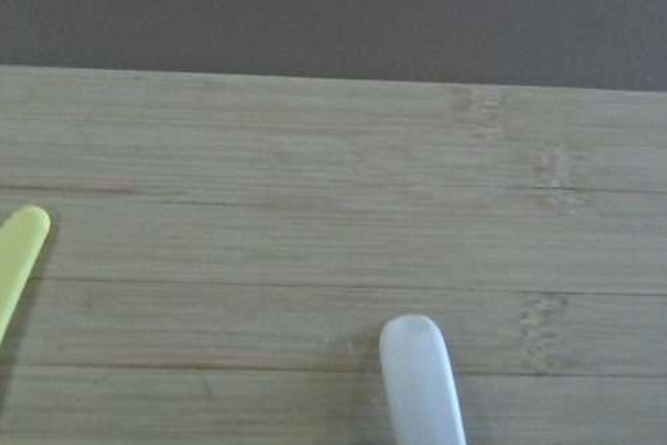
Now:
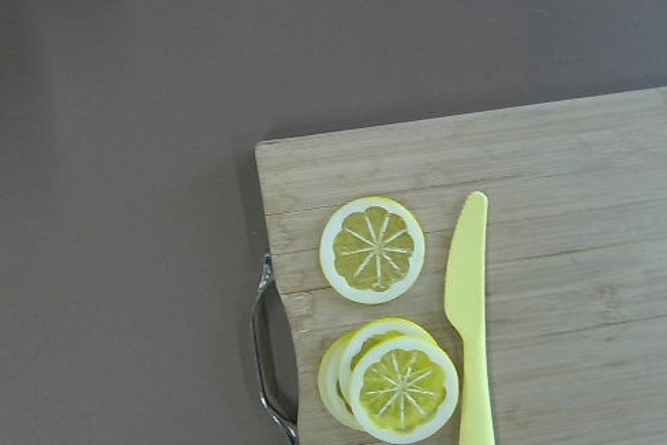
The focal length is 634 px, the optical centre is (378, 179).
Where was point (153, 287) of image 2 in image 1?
out of view
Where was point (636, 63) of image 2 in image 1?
[423, 52]
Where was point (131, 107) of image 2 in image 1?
out of view
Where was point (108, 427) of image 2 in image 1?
out of view
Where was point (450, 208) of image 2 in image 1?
out of view
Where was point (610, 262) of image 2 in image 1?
[288, 407]
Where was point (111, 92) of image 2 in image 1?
out of view
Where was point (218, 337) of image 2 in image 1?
out of view
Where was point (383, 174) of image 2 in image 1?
out of view
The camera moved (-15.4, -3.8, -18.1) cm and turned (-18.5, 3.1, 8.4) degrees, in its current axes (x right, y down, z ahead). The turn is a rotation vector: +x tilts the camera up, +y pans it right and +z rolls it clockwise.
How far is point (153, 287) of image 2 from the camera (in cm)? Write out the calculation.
In image 1: out of view, so can't triangulate
Estimated depth ≈ 33.9 cm
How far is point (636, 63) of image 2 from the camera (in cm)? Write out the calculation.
In image 1: (423, 52)
Lens distortion: small
Corrected for the turn = (423, 52) rotated by (18.5, -3.1, -8.4) degrees = (354, -187)
Shift in x = 354 - 636 = -282 px
Pixels from centre = 354 - 378 = -24 px
Depth = (focal length * move right - pixels from centre * move ahead) / shift = (634 * (-15.4) - (-24) * (-18.1)) / (-282) = (-9763.6 - 434.4) / (-282) = -10198 / (-282) = 36.2 cm
